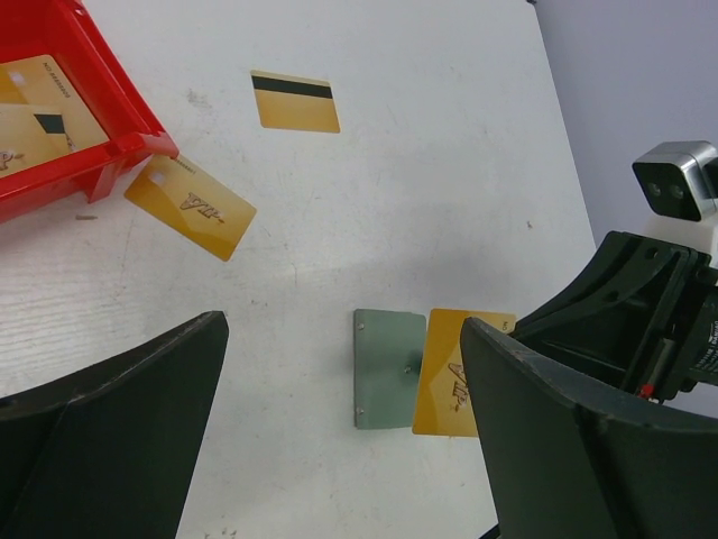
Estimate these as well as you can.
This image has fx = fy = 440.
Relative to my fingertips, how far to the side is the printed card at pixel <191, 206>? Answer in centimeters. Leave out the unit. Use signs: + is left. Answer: +12.2
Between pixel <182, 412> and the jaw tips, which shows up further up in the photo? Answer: The jaw tips
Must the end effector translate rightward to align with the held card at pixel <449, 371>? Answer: Yes
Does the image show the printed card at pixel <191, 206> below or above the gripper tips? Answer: Above
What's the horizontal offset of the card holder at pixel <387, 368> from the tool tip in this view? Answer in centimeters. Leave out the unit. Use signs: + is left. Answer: -3.1
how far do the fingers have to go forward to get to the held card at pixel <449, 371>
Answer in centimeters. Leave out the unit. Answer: 4.4
